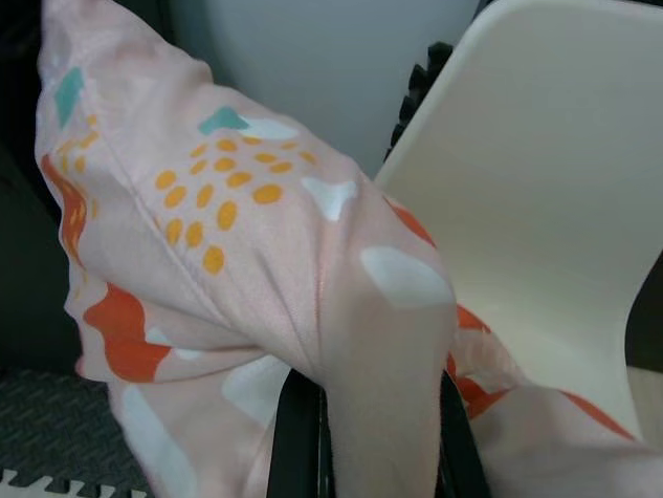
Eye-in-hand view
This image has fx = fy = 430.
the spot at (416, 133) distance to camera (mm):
359
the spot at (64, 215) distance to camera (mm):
179
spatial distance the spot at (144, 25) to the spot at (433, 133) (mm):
231
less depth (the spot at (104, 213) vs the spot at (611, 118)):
spot at (104, 213)
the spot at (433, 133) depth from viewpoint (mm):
360
